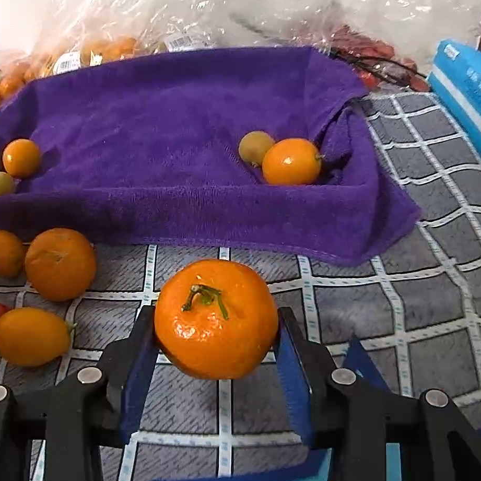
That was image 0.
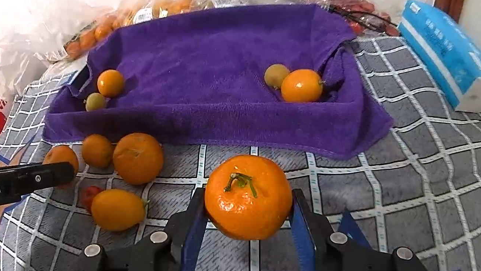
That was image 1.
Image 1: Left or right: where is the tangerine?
Left

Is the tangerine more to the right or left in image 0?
Left

